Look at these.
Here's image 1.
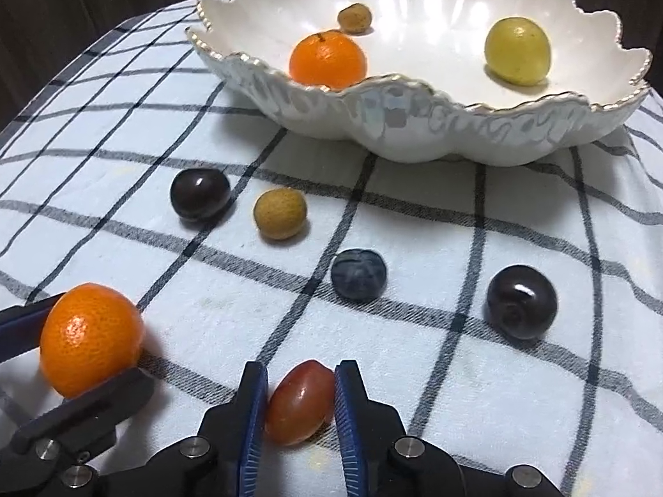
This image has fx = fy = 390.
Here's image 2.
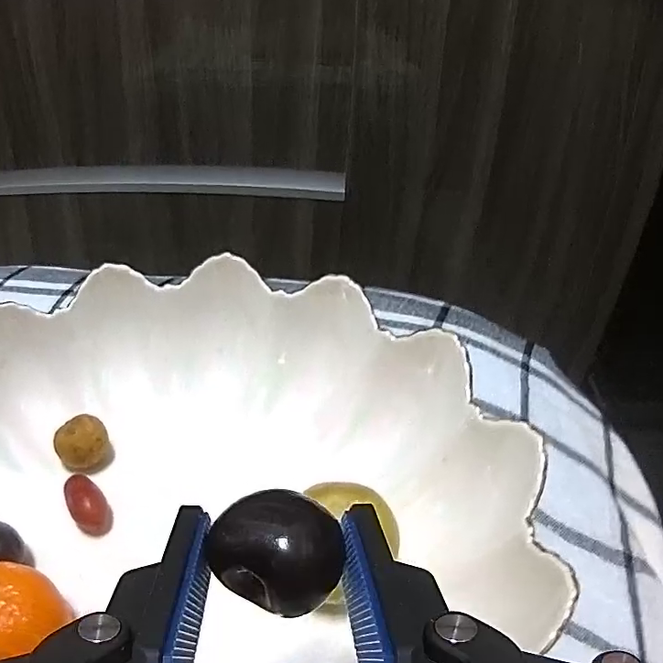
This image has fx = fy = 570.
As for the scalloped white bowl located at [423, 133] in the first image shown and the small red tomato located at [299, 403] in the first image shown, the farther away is the scalloped white bowl.
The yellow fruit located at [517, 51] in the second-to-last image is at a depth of 0.192 m.
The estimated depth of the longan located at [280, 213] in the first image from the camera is 0.162 m.
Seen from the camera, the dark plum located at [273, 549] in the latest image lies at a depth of 0.105 m.
